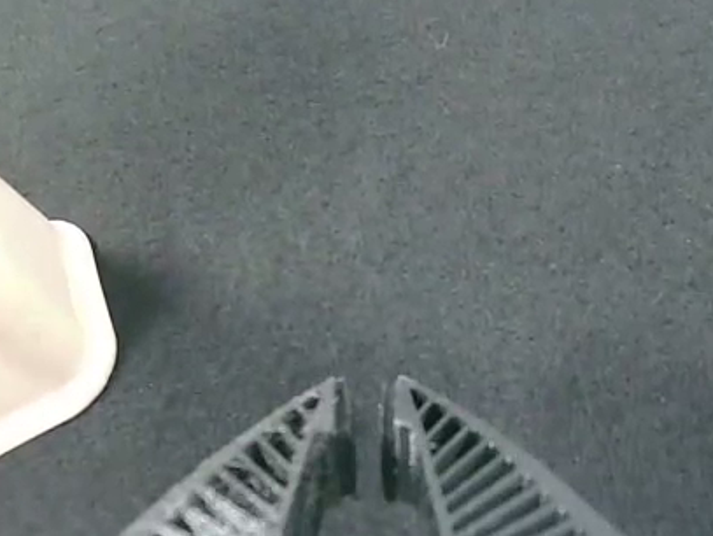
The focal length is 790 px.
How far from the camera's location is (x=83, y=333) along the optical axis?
22.0 cm

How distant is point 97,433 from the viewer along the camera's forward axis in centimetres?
20.9

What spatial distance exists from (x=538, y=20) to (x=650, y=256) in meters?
0.09

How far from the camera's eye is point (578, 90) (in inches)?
8.41

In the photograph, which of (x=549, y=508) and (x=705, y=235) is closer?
(x=549, y=508)

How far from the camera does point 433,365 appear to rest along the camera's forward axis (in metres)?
0.19

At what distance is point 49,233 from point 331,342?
92 millimetres

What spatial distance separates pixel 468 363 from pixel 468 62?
0.10 m

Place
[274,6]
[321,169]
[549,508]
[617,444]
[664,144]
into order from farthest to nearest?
1. [274,6]
2. [321,169]
3. [664,144]
4. [617,444]
5. [549,508]

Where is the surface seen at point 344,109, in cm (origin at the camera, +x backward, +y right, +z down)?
(-23.8, -0.3, -4.7)

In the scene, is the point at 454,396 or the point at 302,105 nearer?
the point at 454,396

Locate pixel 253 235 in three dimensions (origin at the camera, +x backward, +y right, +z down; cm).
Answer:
(-22.5, -2.9, -0.9)

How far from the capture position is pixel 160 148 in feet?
0.83

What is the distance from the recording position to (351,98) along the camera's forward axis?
0.24 metres

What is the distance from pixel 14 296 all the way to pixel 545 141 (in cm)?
13.8

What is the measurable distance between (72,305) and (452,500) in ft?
0.50

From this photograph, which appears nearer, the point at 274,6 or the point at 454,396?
the point at 454,396

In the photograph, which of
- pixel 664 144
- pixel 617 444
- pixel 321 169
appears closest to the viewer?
pixel 617 444

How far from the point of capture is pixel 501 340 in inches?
7.27

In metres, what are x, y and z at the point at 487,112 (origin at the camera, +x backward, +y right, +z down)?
(-0.220, 0.036, -0.043)

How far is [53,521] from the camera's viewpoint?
0.20 metres

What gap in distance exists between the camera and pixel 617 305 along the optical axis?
179 mm
